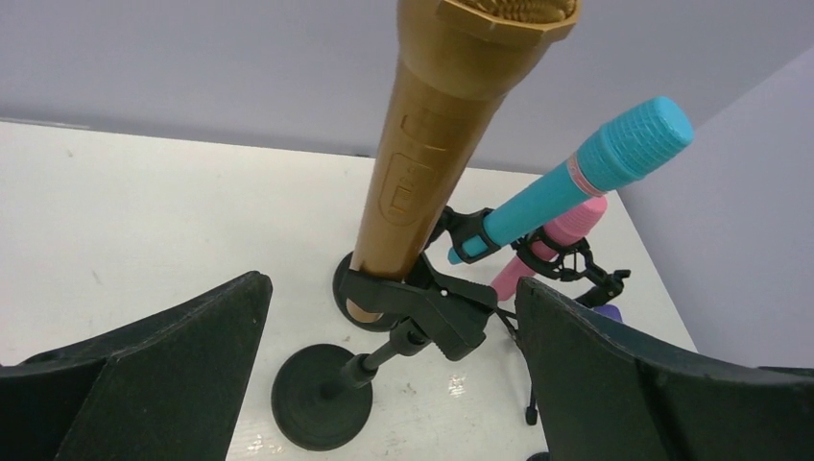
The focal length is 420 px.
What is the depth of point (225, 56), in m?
0.461
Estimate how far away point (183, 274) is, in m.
0.459
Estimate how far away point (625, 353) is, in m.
0.078
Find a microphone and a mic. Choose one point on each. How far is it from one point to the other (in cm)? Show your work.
Microphone: at (473, 42), depth ≈ 9.9 cm
Mic: at (642, 138), depth ≈ 25.3 cm
Gap across the image ≈ 13.0 cm
Depth gap = 25.3 − 9.9 = 15.4 cm
Straight-line distance = √(gap across the image² + depth gap²) = √(13.0² + 15.4²) = 20.2 cm
